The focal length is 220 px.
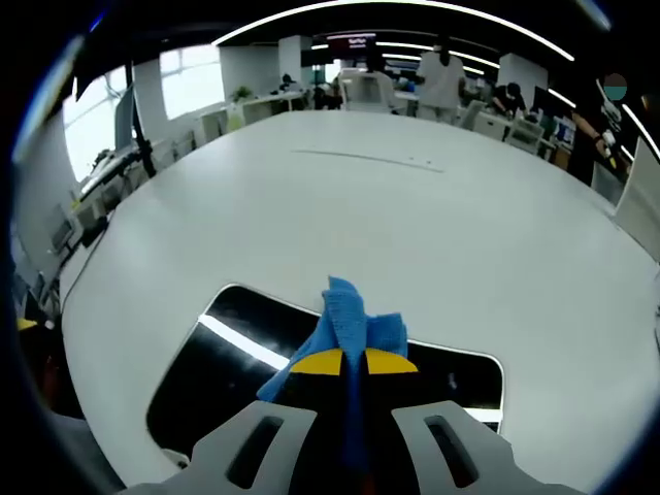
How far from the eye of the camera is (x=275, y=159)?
0.39m

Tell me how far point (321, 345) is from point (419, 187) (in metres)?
0.26

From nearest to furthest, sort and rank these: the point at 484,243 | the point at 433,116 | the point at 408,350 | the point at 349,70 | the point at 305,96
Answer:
1. the point at 408,350
2. the point at 484,243
3. the point at 433,116
4. the point at 349,70
5. the point at 305,96

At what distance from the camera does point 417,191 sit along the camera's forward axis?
11.15 inches

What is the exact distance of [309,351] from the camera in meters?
0.11

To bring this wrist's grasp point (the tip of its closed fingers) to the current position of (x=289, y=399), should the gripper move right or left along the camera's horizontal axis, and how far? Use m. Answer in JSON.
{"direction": "left", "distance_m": 0.030}

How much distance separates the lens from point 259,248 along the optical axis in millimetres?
208

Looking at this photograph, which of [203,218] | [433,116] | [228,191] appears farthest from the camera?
[433,116]

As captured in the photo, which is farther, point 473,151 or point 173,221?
point 473,151

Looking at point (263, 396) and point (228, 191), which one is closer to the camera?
point (263, 396)

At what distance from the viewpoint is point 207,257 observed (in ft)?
0.66

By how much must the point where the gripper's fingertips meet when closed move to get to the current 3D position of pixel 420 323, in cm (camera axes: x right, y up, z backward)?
(4.6, 0.3, -2.0)

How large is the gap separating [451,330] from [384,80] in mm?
2089

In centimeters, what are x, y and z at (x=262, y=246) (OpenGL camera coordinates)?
(-8.0, 0.6, -20.9)

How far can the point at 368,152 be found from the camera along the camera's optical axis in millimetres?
398

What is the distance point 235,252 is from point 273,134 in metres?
0.51

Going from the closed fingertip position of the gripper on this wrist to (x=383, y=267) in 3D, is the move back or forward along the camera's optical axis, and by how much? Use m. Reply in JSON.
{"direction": "forward", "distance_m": 0.060}

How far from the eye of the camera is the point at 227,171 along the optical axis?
1.205 feet

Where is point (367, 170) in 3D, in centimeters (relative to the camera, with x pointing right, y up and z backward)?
(4.1, 13.2, -33.2)

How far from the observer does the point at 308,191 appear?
28.6 centimetres

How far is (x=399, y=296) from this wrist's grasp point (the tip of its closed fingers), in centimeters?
5.5

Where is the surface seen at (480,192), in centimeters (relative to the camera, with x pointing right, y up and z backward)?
(22.3, 9.8, -29.3)

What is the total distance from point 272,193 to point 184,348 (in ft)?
0.75

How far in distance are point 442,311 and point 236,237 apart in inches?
8.51

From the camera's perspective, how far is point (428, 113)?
186.0cm

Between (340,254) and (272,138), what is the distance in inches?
19.09

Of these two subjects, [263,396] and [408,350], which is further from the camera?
[408,350]
